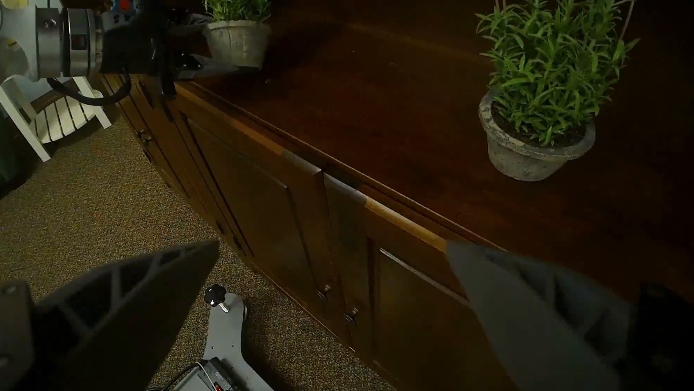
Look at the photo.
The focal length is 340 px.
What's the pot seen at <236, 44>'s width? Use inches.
3.2
